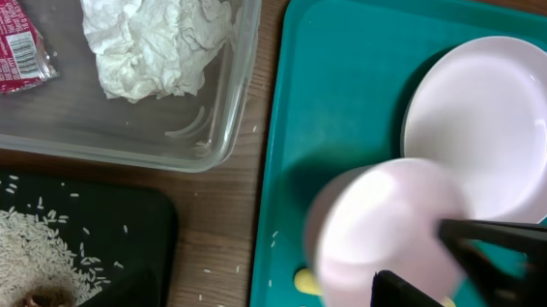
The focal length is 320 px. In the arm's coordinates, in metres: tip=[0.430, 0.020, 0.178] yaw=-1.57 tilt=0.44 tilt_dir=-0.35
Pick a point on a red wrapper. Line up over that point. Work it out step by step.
Red wrapper: pixel (2, 58)
Going straight down, the gripper lands at: (231, 199)
Offset right in the picture ≈ -0.170 m
Offset up in the picture ≈ 0.108 m
Picture right, in the arm's axes = (cos(yaw), sin(yaw)) = (cos(-1.57), sin(-1.57)) = (0.001, -1.000)
Picture up, in the arm's axes = (-sin(yaw), cos(yaw)) = (1.000, 0.001)
Move = offset right × picture right + offset up × picture up = -0.170 × (0.001, -1.000) + 0.108 × (1.000, 0.001) = (0.108, 0.170) m
Goal = tip + move = (0.430, 0.020) + (0.108, 0.170) = (0.538, 0.190) m
Length of the move = √(0.108² + 0.170²) = 0.201 m
Lined up already (within 0.02 m)? 0.201 ≥ 0.02, so no
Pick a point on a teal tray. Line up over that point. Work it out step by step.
Teal tray: pixel (363, 45)
Going straight down, the gripper lands at: (231, 199)
Offset right in the picture ≈ 0.116 m
Offset up in the picture ≈ 0.139 m
Picture right, in the arm's axes = (cos(yaw), sin(yaw)) = (cos(-1.57), sin(-1.57)) = (0.001, -1.000)
Picture up, in the arm's axes = (-sin(yaw), cos(yaw)) = (1.000, 0.001)
Move = offset right × picture right + offset up × picture up = 0.116 × (0.001, -1.000) + 0.139 × (1.000, 0.001) = (0.139, -0.116) m
Goal = tip + move = (0.430, 0.020) + (0.139, -0.116) = (0.569, -0.096) m
Length of the move = √(0.139² + (-0.116)²) = 0.181 m
Lined up already (within 0.02 m)? 0.181 ≥ 0.02, so no
